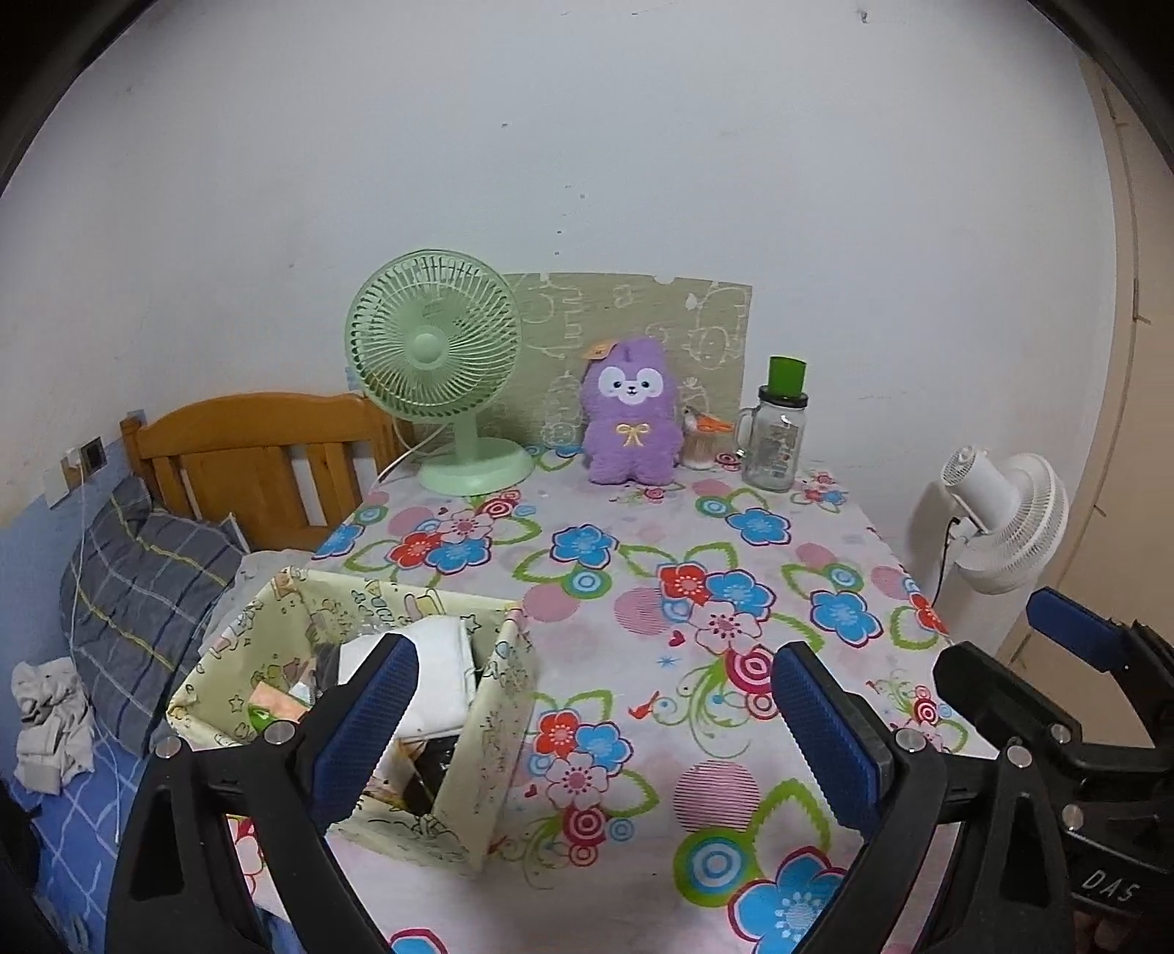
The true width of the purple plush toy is 12.9cm.
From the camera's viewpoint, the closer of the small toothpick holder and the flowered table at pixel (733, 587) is the flowered table.
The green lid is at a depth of 54.5cm.
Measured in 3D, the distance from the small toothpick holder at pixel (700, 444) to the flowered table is 28.4cm.
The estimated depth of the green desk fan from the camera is 45.8cm.
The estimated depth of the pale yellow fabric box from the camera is 20.6cm.
